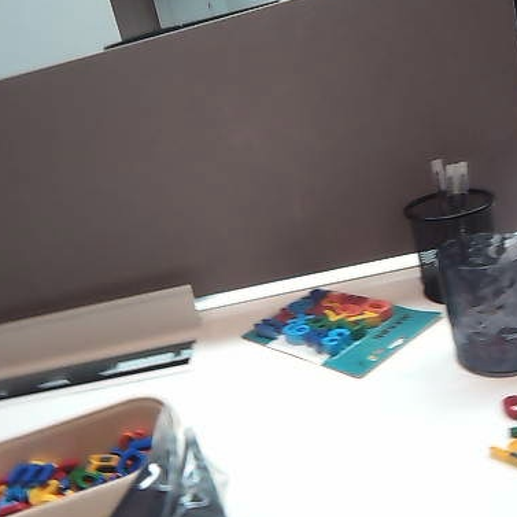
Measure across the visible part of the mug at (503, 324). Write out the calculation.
Actual size ≈ 11.5 cm
Endpoints: (502, 234), (505, 374)
Size in the image = sqrt((505 - 502)^2 + (374 - 234)^2) = 140 px
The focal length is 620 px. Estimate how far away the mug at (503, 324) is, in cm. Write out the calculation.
Distance from the camera = focal length * actual size / size in the image = 620 * 11.5 / 140 = 50.9 cm
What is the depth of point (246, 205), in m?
0.751
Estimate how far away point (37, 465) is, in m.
0.497
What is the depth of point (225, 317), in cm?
76.6
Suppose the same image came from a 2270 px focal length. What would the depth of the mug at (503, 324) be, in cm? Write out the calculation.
Distance from the camera = focal length * actual size / size in the image = 2270 * 11.5 / 140 = 186.5 cm
